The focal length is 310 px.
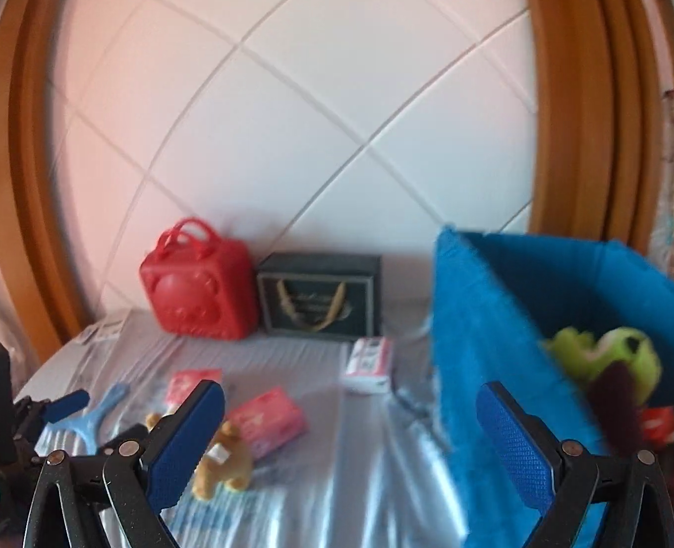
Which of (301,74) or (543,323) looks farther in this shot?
(301,74)

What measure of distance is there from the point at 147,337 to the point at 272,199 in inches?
20.52

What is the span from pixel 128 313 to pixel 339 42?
101.5cm

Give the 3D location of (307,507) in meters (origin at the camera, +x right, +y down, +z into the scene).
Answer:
(-0.047, 0.328, 0.341)

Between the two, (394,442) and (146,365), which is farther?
(146,365)

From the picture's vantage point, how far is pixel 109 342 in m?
0.710

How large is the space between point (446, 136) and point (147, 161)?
79.0 centimetres

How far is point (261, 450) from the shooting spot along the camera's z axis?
0.408m

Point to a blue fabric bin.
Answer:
(486, 351)

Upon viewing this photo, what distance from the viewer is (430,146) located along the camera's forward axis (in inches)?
26.74

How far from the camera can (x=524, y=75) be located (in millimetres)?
571

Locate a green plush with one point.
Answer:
(620, 351)

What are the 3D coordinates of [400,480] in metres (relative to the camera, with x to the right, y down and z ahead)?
(0.092, 0.302, 0.370)

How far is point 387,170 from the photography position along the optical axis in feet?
2.323

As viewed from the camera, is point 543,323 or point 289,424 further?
point 543,323

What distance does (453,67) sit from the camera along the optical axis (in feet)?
1.936

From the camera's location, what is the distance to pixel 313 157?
0.700 metres

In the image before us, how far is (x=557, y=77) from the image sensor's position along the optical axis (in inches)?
18.66

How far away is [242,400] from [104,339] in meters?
0.553
